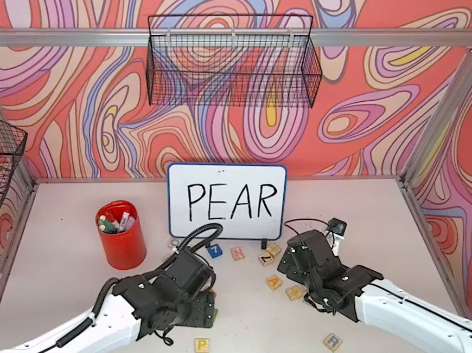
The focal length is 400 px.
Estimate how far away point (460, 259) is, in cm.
102.4
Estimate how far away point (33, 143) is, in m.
1.161
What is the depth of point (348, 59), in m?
0.983
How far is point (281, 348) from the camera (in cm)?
89.0
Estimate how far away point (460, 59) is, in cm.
97.3
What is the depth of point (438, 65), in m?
0.987
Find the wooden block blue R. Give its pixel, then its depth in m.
(332, 341), 0.894 m
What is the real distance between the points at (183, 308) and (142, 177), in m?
0.681
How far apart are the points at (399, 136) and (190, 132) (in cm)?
61.0
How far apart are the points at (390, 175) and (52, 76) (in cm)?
104.0
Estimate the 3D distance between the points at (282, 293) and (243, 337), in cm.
15.3
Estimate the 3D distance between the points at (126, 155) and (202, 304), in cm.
62.3
